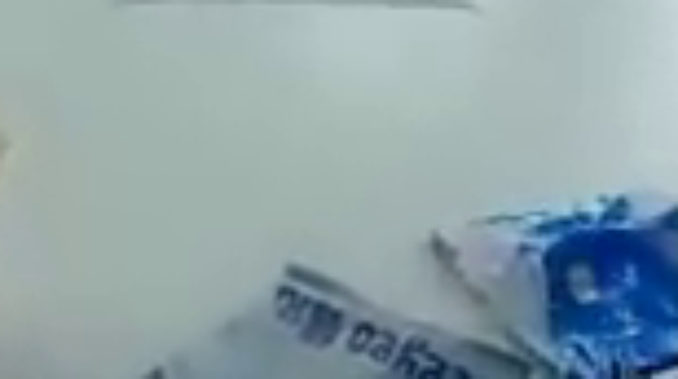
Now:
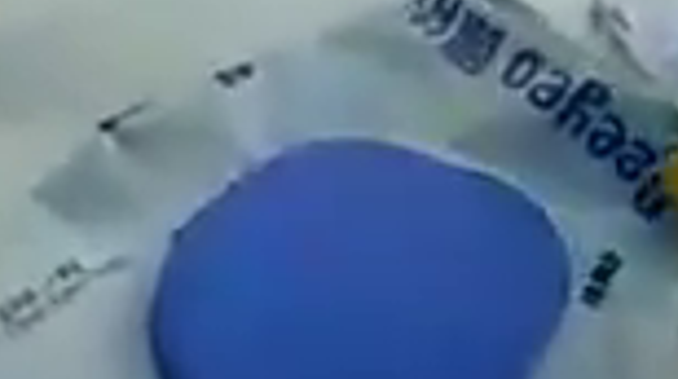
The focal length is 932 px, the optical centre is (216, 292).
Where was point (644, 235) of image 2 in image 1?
out of view
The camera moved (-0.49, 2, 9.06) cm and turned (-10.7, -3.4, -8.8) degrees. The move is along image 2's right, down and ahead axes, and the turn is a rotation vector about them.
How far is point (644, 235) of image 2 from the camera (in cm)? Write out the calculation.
Match in image 1: out of view, so can't triangulate
Depth by eye ≈ 21.0 cm
